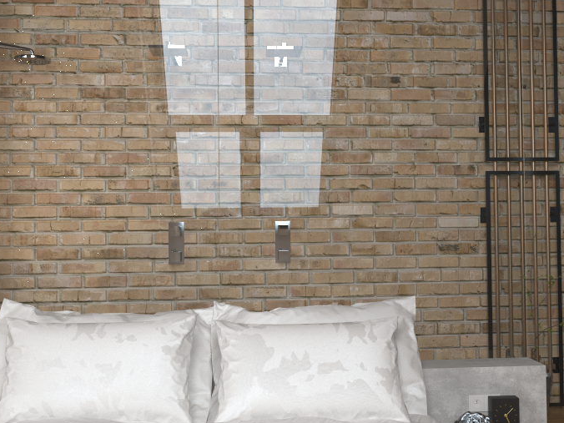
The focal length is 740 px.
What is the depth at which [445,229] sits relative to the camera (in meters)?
3.37

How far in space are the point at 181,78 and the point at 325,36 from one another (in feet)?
2.24

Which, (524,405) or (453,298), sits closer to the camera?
(524,405)

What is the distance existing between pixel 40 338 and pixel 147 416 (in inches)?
19.4

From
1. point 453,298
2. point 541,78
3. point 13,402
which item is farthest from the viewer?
point 541,78

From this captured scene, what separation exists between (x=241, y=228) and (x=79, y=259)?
724mm

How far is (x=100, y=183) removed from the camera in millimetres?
3312

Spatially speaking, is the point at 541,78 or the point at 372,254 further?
the point at 541,78

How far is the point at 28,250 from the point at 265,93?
1255mm

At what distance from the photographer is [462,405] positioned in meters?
3.15

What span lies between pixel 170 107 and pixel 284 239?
2.56 ft

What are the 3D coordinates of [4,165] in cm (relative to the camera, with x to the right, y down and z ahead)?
(-122, -20, 330)

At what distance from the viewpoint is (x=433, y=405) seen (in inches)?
124

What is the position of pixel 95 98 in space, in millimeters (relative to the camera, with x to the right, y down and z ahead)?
(-826, -500, 3319)

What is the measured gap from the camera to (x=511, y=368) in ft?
10.4

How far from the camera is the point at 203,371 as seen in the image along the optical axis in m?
2.96

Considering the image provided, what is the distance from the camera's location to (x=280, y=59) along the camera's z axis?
336 centimetres

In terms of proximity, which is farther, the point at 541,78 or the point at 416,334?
the point at 541,78

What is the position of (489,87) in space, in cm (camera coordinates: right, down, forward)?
(96, -58, 340)

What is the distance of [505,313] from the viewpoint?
133 inches

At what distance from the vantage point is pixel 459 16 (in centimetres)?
340

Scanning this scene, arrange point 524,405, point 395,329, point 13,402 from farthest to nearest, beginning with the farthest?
point 524,405 → point 395,329 → point 13,402

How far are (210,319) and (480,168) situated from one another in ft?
4.62
